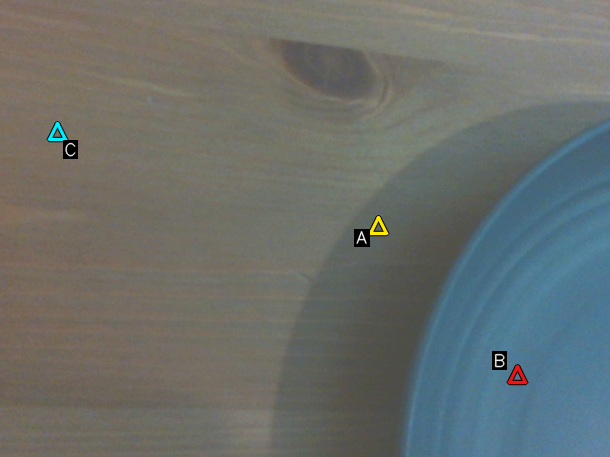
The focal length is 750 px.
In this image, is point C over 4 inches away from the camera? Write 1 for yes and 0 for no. 1
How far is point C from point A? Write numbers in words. Three inches.
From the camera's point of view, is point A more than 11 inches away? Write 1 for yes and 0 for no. 0
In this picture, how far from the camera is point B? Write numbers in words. Seven inches.
